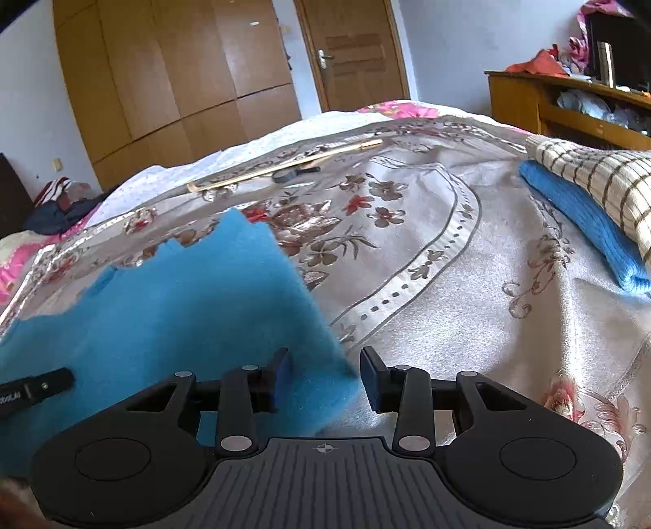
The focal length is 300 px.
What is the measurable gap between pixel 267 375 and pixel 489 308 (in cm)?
16.8

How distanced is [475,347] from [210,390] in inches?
6.27

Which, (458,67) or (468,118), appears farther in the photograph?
(458,67)

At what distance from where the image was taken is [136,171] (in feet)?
6.04

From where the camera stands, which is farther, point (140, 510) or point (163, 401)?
point (163, 401)

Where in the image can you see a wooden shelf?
(573, 121)

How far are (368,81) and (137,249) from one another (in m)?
2.69

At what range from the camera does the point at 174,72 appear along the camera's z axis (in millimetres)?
1535

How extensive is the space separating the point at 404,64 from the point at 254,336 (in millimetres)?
3076

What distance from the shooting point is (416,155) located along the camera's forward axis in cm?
46.6

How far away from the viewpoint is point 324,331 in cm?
16.2

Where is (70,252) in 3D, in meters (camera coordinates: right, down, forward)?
(-0.674, -0.078, 0.586)

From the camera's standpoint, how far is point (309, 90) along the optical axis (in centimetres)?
227.5

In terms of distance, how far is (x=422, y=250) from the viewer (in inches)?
10.16

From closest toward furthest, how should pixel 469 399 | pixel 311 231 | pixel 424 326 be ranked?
pixel 469 399, pixel 424 326, pixel 311 231

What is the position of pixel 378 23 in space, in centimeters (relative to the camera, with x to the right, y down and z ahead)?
(48.0, -237.2, 200.3)

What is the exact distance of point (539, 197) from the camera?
0.957ft

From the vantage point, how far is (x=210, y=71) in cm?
161.0

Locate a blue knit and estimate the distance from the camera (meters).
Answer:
(582, 228), 0.230 meters
